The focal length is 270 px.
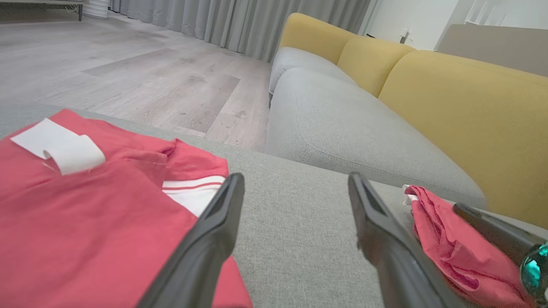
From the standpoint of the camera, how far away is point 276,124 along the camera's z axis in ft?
2.88

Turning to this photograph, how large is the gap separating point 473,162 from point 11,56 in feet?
6.69

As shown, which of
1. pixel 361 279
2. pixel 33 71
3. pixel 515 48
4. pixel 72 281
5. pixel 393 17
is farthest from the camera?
pixel 393 17

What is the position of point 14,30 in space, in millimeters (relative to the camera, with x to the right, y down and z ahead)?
(-1576, -755, 1659)

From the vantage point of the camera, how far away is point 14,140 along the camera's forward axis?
0.563 ft

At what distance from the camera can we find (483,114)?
2.601ft

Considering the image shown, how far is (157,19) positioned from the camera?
3.25 metres

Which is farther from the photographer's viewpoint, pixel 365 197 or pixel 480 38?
pixel 480 38

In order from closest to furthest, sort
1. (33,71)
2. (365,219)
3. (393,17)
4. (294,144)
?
(365,219) → (294,144) → (33,71) → (393,17)

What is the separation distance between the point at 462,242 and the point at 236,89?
1.84 meters

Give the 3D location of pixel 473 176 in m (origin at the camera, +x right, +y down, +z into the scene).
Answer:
(0.608, 0.069, 0.753)

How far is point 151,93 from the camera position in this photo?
4.703 feet

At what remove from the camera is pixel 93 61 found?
1.58 m

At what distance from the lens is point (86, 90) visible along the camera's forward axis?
1.25 metres

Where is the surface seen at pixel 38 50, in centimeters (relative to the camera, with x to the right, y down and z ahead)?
(-127.3, -56.3, 148.9)

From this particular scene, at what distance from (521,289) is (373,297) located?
5.13 inches

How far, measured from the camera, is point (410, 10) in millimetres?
2079

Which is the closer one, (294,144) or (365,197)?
(365,197)

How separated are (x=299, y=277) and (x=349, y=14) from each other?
3615 millimetres

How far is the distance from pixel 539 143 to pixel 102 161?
88.9 cm

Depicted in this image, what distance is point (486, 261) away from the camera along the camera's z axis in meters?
0.21

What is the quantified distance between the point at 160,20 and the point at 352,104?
3151 millimetres

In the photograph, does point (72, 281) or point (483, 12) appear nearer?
point (72, 281)
